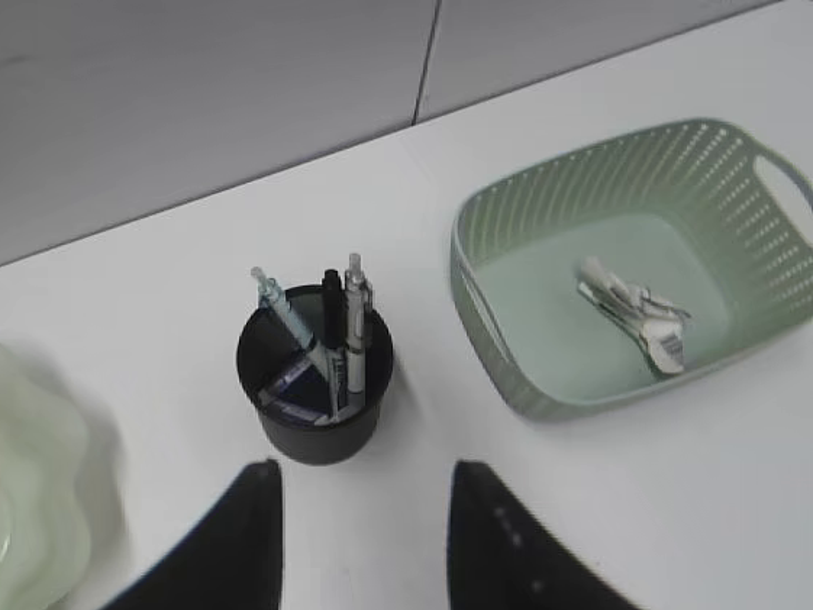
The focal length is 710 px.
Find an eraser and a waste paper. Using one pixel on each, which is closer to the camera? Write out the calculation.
Eraser: at (299, 391), depth ≈ 39.1 cm
Waste paper: at (632, 305), depth ≈ 47.5 cm
Depths: 39.1 < 47.5
Closer to the camera: eraser
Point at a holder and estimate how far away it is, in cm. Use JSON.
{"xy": [316, 433], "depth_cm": 36.9}
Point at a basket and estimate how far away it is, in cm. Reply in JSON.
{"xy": [755, 189], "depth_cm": 44.8}
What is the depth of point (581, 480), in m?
0.45
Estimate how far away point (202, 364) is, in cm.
47.5
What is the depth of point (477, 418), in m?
0.47
